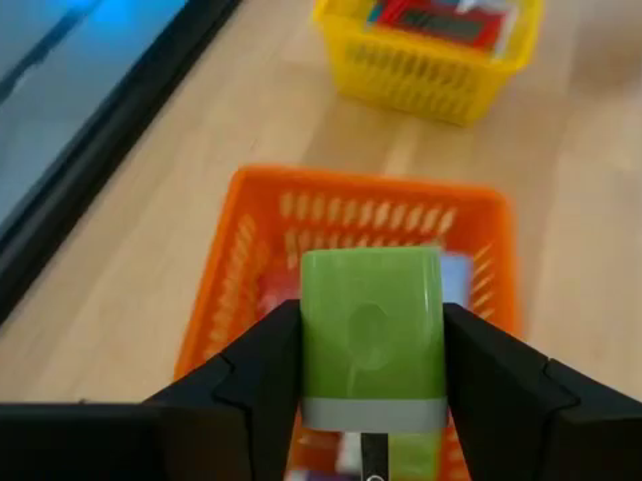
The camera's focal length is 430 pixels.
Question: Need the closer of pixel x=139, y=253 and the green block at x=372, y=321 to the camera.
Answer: the green block at x=372, y=321

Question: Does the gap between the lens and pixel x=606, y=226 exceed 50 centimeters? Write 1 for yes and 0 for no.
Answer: 0

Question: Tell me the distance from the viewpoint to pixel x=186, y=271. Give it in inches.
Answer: 8.8 inches

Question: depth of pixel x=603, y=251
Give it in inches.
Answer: 8.8 inches

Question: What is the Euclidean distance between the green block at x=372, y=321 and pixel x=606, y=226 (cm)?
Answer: 20.2 centimeters

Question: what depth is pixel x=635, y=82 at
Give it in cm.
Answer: 28.0 centimeters

